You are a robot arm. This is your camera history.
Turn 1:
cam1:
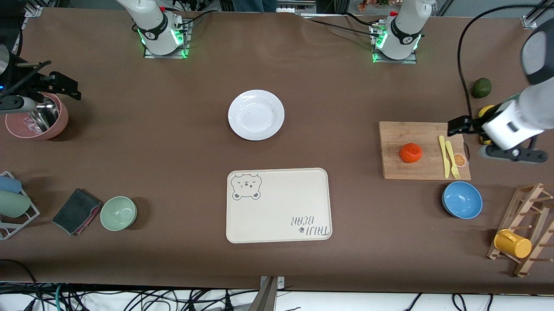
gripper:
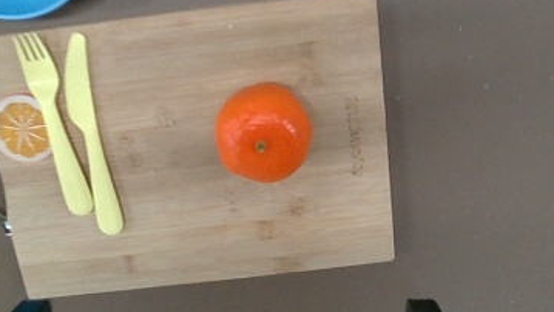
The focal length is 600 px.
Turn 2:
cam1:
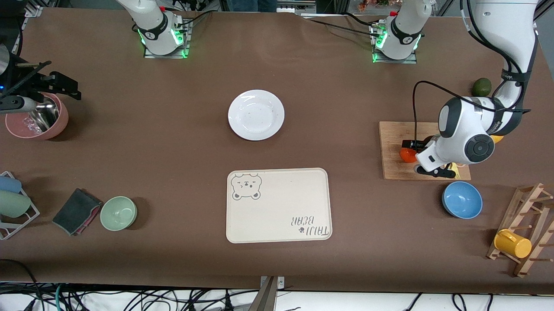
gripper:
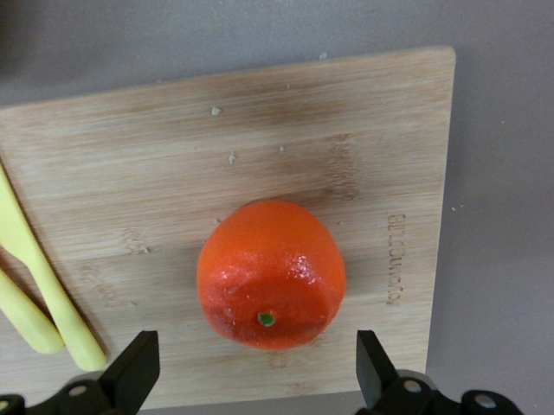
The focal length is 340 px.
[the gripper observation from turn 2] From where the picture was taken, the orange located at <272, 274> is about 0.141 m away.
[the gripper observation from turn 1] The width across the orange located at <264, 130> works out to 0.072 m.
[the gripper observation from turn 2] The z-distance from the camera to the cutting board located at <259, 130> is 0.167 m.
